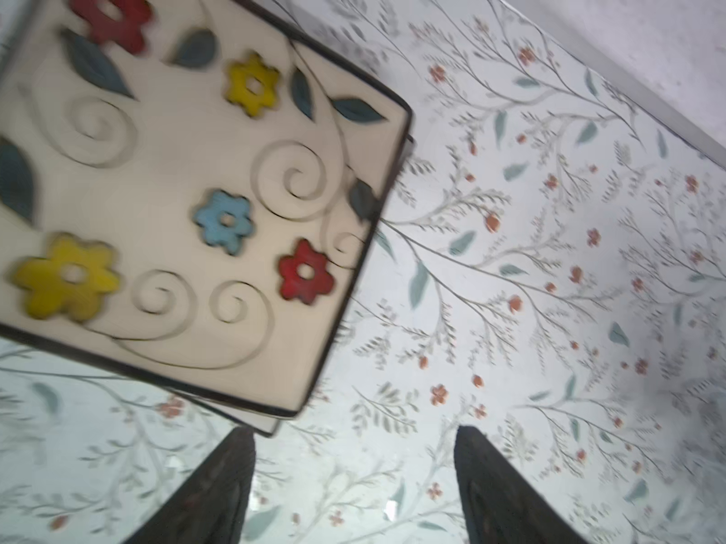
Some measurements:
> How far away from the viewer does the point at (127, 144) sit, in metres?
0.170 metres
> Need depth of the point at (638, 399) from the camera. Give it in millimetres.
330 millimetres
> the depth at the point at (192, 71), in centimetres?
17.9 centimetres
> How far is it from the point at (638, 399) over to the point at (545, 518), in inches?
14.8 inches
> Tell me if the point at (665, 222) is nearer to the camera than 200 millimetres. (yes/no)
No
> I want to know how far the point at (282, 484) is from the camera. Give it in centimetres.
23.4 centimetres
